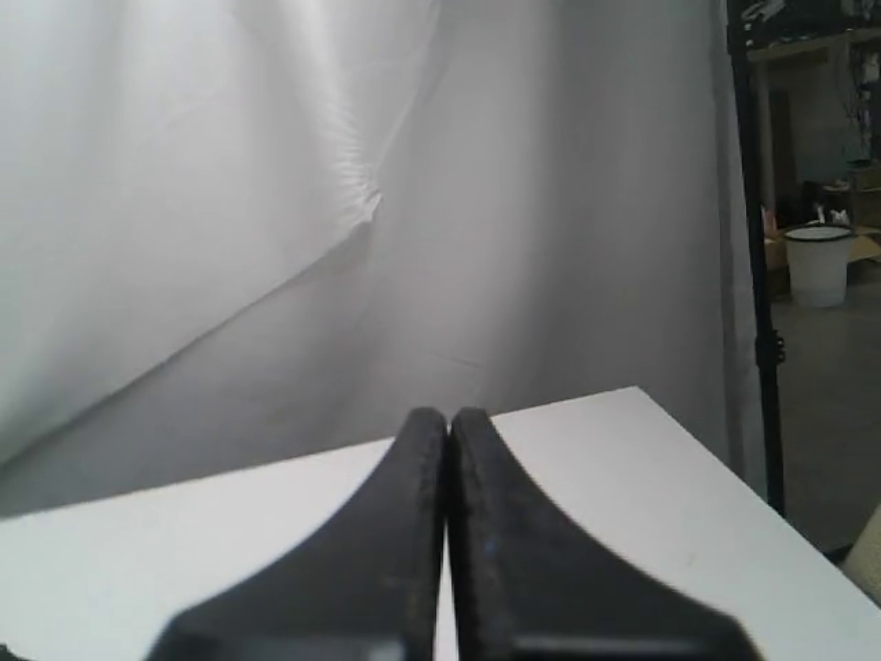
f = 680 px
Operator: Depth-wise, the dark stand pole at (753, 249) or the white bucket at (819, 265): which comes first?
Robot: the dark stand pole
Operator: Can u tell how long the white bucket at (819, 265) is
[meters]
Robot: approx. 0.32 m
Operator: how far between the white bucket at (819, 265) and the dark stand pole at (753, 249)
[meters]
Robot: approx. 1.86 m
